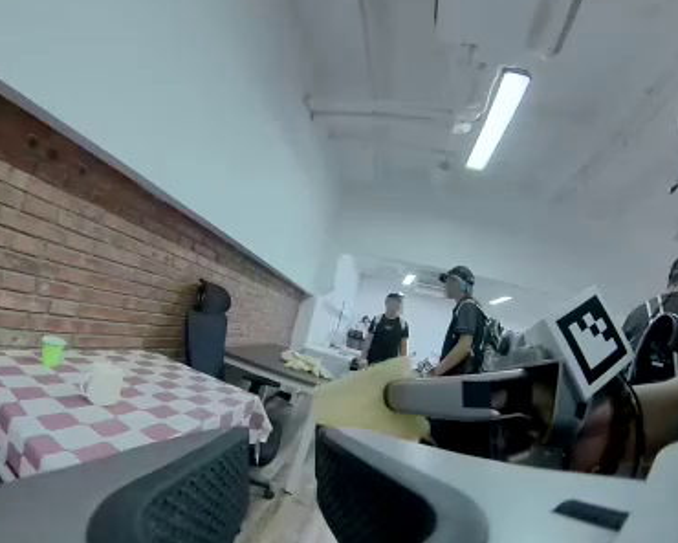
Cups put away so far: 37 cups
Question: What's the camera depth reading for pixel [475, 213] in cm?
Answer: Around 361cm

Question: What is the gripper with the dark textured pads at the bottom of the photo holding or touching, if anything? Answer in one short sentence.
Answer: It isn't holding anything between its pads.

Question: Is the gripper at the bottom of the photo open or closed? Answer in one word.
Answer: Open

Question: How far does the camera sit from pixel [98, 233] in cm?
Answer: Around 79cm

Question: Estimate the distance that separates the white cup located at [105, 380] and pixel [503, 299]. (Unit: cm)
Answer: Around 443cm

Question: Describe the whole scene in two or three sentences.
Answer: This is an indoor room with a brick lower wall on the left, a white ceiling and bright strip lights. A table with a checkered cloth holds a green cup and a white cup, with a dark office chair nearby. People in dark clothes stand in the background, and a device with a black and white square marker is on the right.

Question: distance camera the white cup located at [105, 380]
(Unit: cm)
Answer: Around 50cm

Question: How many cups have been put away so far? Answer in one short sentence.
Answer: So far, 37 cups have been put away.

